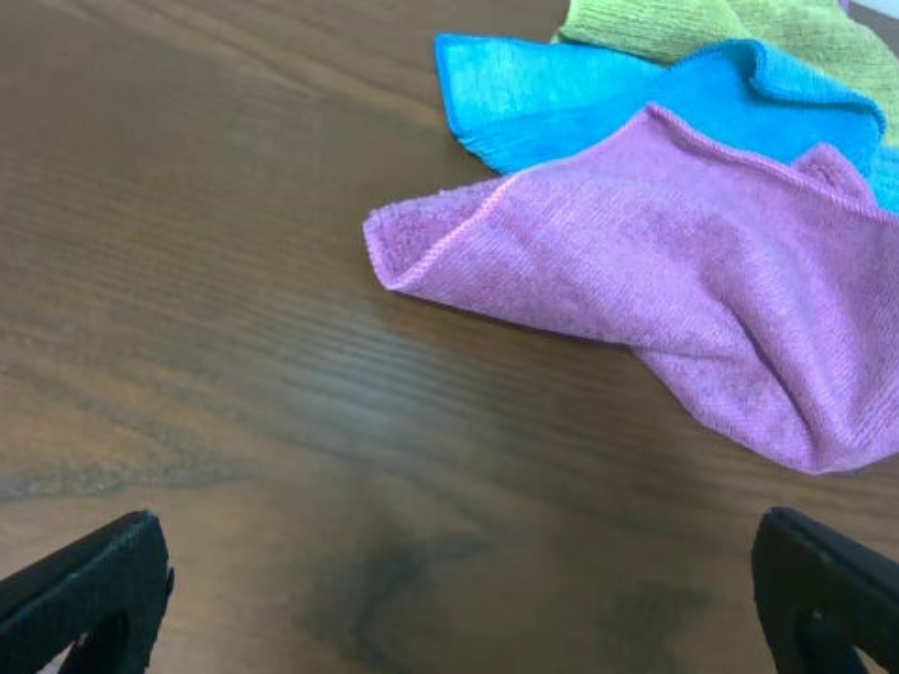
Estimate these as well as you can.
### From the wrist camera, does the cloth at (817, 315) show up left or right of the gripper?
right

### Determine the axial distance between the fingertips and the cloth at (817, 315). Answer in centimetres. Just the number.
14.6

